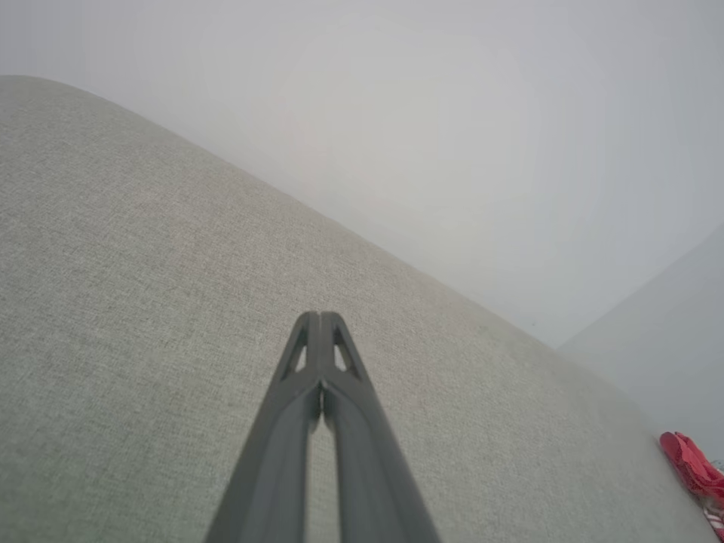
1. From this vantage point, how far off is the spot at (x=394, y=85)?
Measured from the camera, the spot at (x=394, y=85) is 53.3 cm away.
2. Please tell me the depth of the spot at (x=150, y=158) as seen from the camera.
The camera sees the spot at (x=150, y=158) at a depth of 29.8 cm.
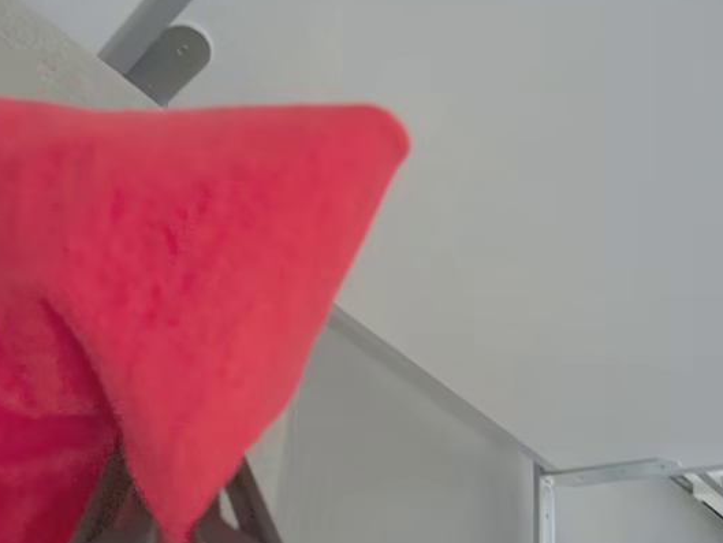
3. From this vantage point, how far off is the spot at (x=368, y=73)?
Measured from the camera, the spot at (x=368, y=73) is 62.2 cm away.
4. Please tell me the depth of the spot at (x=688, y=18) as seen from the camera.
The camera sees the spot at (x=688, y=18) at a depth of 58.5 cm.
